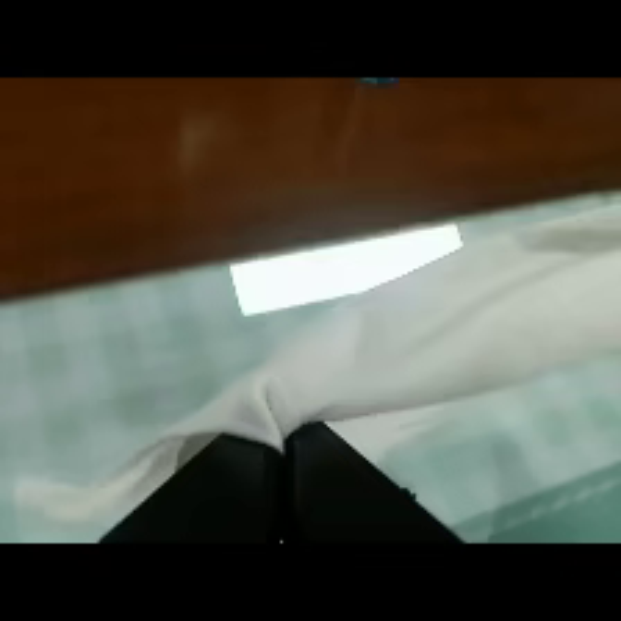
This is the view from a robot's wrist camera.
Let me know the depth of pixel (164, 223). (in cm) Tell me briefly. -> About 70.7cm from the camera.
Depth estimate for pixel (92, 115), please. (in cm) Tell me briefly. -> That's 73.4cm.
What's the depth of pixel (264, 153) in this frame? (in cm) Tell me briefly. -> I'd estimate 77.0cm.
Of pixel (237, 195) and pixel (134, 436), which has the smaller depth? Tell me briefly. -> Pixel (134, 436), by the look of it.
